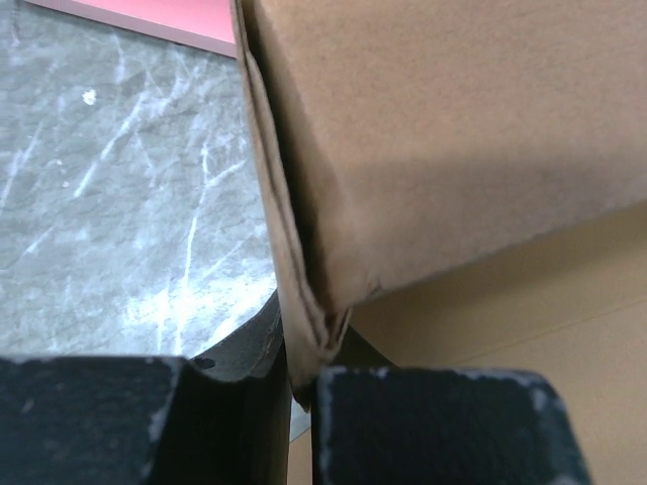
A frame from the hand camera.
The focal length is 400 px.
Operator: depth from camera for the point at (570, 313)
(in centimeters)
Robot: about 21.4 centimetres
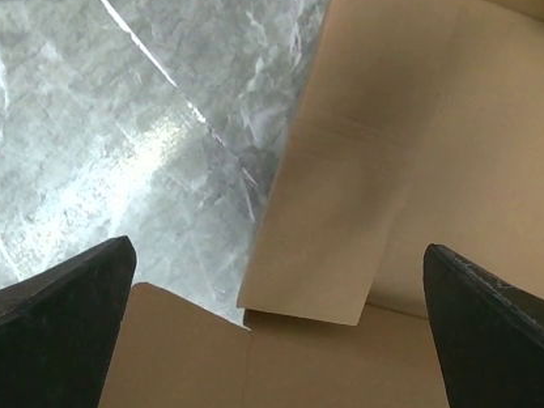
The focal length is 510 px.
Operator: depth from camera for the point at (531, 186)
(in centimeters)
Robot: about 28.4 centimetres
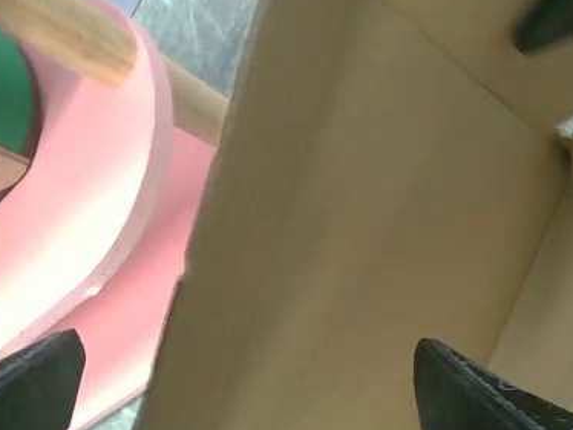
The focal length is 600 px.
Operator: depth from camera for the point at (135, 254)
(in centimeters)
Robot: about 49.5 centimetres
